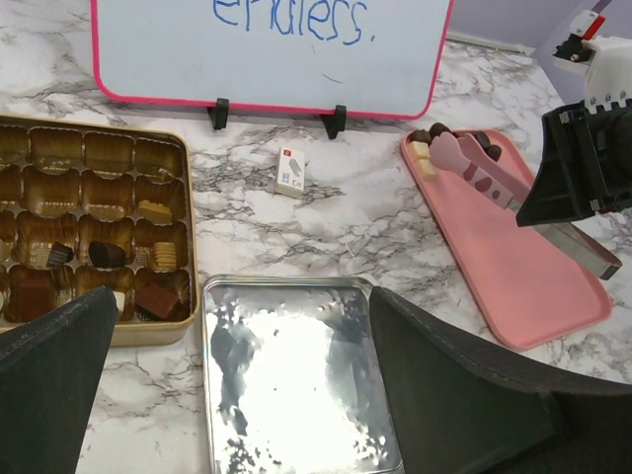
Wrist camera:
[request] To get my fingers lined up with the gold tin at pixel column 49, row 178, which way and how far do I move sideways?
[reply] Left 6.5 inches.
[request] How much approach distance remains between the fingertips and the silver tray at pixel column 299, row 419?
[reply] ~1.5 inches.
[request] With 20 inches more along my pointing direction, would I still be short of the gold tin at pixel column 49, row 178? Reply YES or NO.
[reply] NO.
[request] How far left or right should I steer the arm to line up with the silver tray at pixel column 299, row 419?
[reply] Right 1.6 inches.
